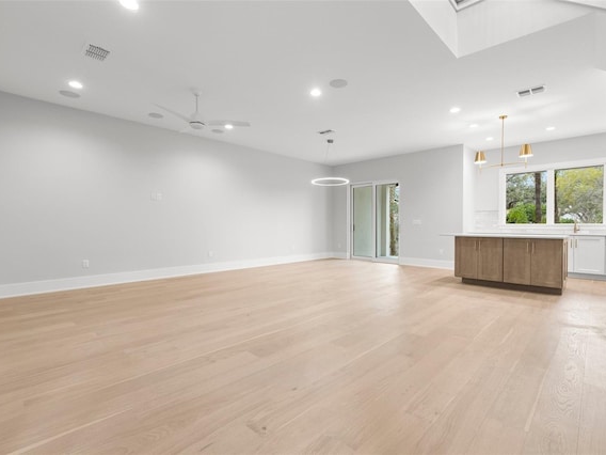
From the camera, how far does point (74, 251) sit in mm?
5082

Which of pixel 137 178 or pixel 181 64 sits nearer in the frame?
pixel 181 64

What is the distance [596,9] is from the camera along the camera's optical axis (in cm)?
253

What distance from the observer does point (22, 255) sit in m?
4.65

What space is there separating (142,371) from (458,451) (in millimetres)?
2061

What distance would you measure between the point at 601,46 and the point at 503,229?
4.95 metres

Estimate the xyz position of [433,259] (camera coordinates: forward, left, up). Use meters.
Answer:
(7.42, -3.34, -0.80)

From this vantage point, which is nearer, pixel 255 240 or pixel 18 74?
pixel 18 74

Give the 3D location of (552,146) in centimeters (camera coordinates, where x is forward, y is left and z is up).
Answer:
(660, -572, 185)

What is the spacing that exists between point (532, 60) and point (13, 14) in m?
5.43

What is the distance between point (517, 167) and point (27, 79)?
9.41m

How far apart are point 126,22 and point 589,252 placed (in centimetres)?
818

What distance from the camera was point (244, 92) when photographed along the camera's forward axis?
4.39 metres

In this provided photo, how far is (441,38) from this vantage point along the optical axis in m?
3.04

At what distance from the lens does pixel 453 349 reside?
245 cm

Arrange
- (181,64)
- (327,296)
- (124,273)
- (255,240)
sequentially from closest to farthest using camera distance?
(181,64) < (327,296) < (124,273) < (255,240)

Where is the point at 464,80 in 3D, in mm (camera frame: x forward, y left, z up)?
(3896, -2173, 1970)

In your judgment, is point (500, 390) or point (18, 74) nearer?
point (500, 390)

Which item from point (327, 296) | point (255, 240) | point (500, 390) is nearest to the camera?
point (500, 390)

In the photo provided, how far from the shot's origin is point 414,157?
7.85 m

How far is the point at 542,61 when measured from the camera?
339 centimetres

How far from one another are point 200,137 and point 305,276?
3851mm

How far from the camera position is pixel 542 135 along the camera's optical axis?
6.21 metres
